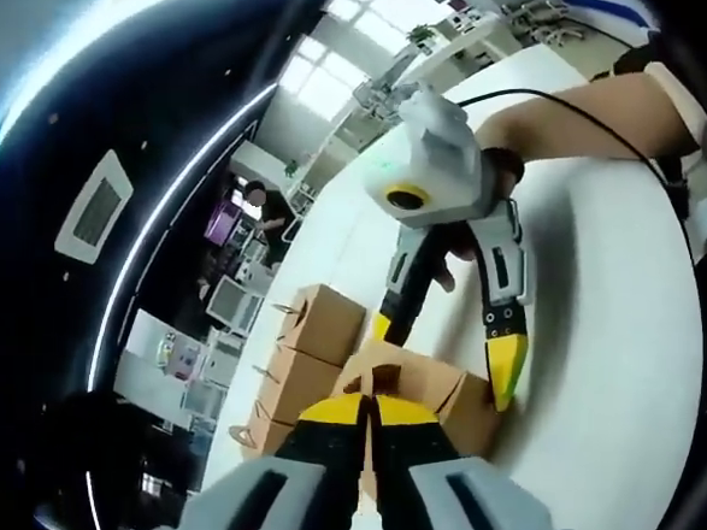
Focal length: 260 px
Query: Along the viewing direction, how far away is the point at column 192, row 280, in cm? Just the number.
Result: 407
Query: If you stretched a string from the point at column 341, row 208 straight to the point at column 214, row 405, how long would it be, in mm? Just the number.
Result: 2947
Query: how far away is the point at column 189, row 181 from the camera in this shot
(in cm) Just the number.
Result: 400
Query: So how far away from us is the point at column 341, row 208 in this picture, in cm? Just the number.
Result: 76
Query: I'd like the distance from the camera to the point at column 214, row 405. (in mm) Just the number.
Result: 2387
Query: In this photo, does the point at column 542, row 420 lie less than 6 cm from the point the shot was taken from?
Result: no
